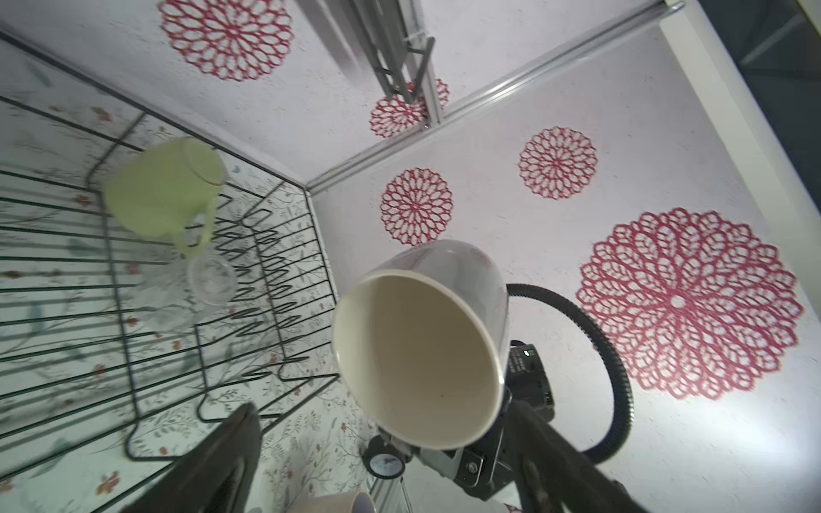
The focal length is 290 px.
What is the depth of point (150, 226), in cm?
31.0
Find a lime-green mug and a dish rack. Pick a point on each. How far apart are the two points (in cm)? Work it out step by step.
Lime-green mug: at (166, 186), depth ~ 29.2 cm
Dish rack: at (104, 383), depth ~ 27.1 cm
Difference in the image plane ~ 18.5 cm
Depth difference = 29.2 - 27.1 = 2.1 cm
Distance = sqrt(difference in the image plane**2 + depth difference**2) = sqrt(18.5**2 + 2.1**2) = 18.6 cm
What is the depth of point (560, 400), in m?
0.677
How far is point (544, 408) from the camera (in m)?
0.240
